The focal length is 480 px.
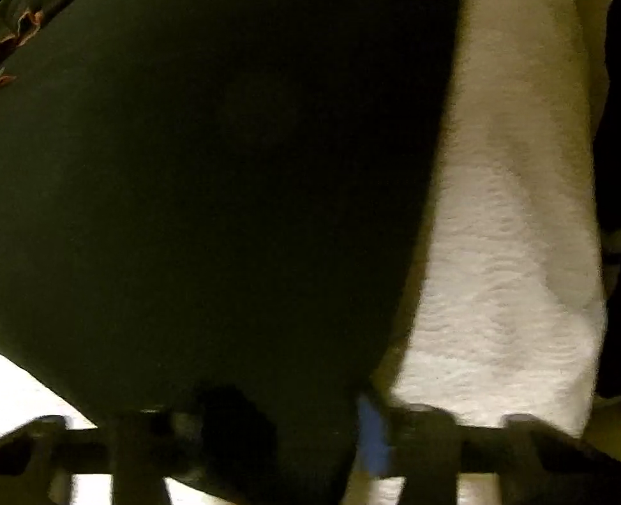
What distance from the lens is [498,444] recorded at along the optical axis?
89 mm

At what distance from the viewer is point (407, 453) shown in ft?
0.280

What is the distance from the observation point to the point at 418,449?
87 millimetres

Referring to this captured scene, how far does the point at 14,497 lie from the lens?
58 millimetres

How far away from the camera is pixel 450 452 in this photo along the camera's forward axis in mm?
85

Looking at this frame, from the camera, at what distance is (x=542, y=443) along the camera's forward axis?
0.086 meters

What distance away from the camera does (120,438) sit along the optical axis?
87 millimetres

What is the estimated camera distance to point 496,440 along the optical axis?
90mm
